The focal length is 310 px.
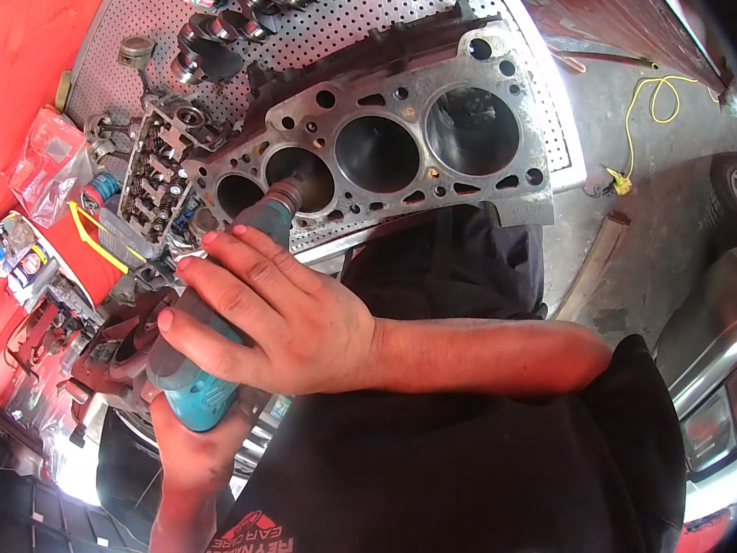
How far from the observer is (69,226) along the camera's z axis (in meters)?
0.62

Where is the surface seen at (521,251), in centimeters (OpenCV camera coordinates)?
(23.4, -4.0, 43.0)

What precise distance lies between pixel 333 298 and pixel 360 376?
0.209 ft

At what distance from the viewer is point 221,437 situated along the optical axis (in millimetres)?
172

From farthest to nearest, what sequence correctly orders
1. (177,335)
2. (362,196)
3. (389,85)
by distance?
1. (362,196)
2. (389,85)
3. (177,335)

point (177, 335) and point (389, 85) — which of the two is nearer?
point (177, 335)

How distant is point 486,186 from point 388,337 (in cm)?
14.3

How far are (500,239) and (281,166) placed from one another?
327 millimetres

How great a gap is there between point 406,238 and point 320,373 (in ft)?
1.44

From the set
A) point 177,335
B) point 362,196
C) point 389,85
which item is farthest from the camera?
point 362,196

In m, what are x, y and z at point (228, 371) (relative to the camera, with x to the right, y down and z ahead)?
(-0.071, 0.049, 0.143)

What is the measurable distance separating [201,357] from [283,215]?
0.433ft

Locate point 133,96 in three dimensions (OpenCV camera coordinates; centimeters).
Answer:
(-49.5, -41.9, 45.4)

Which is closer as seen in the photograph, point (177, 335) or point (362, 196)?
point (177, 335)

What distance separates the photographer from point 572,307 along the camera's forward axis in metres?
1.36

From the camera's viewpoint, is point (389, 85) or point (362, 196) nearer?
point (389, 85)

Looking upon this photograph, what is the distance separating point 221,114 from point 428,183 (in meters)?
0.47

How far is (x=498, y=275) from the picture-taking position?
1.344 feet

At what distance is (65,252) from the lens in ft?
2.09

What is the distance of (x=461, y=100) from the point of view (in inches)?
15.92

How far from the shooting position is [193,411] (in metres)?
0.15

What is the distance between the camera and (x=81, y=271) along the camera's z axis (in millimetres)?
701

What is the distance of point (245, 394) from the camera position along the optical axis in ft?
0.75
